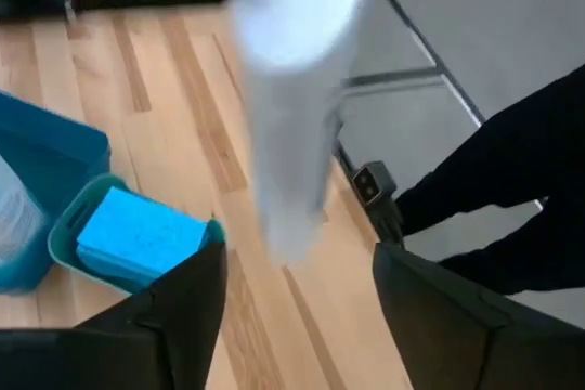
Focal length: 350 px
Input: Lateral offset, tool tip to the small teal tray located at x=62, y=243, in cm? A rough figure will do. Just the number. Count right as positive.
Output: -21
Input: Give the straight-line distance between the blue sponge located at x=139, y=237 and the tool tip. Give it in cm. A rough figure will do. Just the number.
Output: 26
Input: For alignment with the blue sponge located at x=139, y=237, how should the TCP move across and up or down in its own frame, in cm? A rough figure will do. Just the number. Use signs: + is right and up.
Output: (-14, -9)
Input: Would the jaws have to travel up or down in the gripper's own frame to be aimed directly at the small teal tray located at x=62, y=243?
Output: down
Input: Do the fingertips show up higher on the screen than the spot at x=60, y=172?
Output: no
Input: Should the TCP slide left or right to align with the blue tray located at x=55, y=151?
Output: left
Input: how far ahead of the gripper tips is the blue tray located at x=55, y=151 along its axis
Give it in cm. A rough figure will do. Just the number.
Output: 32
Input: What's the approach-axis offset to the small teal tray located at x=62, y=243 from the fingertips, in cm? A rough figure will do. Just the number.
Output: 20
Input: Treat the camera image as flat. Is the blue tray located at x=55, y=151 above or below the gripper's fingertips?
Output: above
